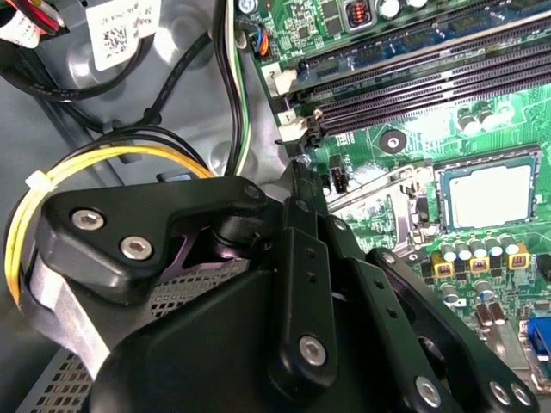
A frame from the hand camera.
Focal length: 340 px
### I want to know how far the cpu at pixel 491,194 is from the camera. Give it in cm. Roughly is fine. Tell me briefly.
From the lens, the cpu at pixel 491,194 is about 16 centimetres away.

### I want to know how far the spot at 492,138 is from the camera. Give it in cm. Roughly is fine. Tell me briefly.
From the lens, the spot at 492,138 is about 15 centimetres away.

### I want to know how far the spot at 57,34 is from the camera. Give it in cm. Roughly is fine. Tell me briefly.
From the lens, the spot at 57,34 is about 12 centimetres away.

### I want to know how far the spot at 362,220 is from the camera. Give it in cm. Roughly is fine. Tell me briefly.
From the lens, the spot at 362,220 is about 19 centimetres away.

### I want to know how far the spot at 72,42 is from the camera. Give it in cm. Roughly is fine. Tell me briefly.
From the lens, the spot at 72,42 is about 16 centimetres away.

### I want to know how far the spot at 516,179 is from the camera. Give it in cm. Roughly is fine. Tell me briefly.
From the lens, the spot at 516,179 is about 15 centimetres away.

